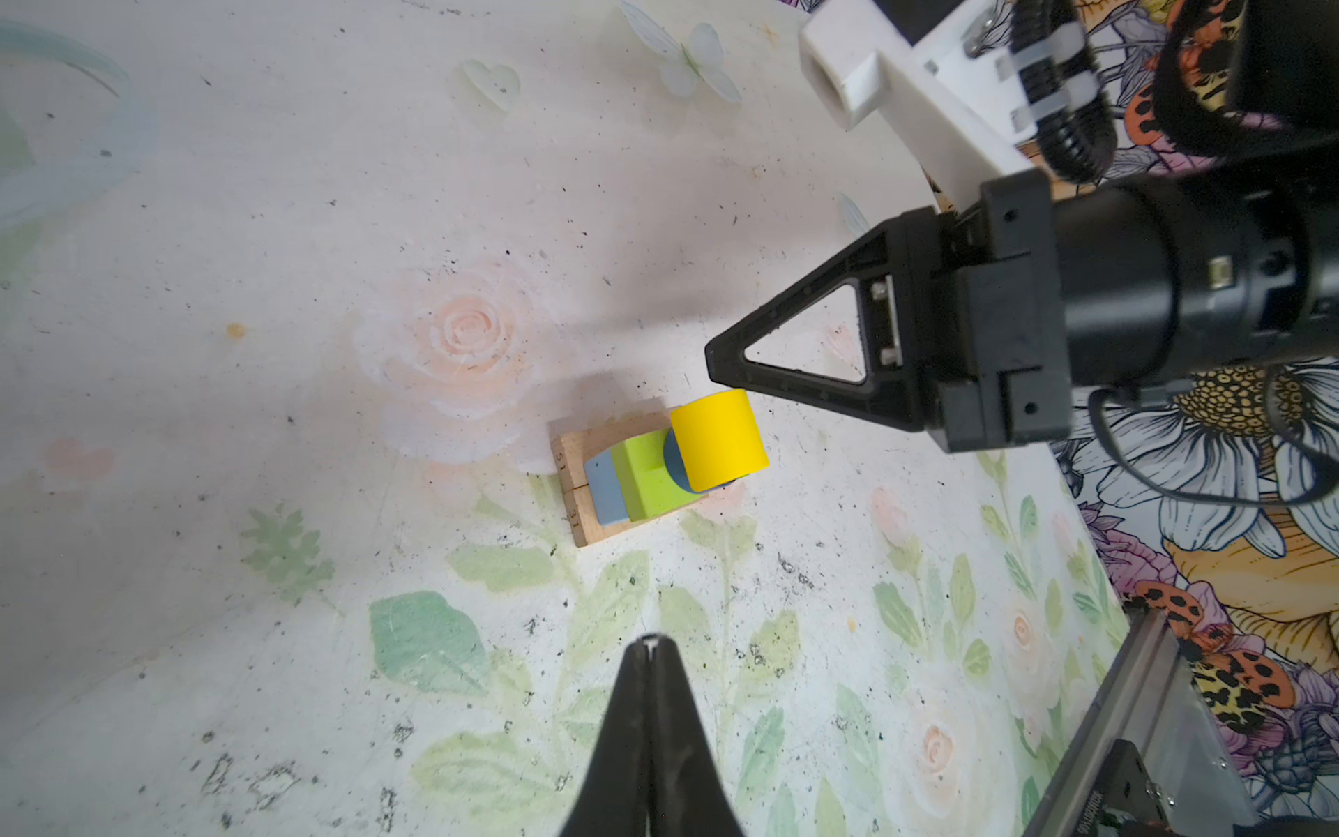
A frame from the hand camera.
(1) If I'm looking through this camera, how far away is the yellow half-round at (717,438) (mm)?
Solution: 170 mm
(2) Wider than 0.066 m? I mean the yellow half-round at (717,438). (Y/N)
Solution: N
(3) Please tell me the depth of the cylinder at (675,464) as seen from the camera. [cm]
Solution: 18.7 cm
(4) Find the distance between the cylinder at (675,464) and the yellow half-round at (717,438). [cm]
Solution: 2.5 cm
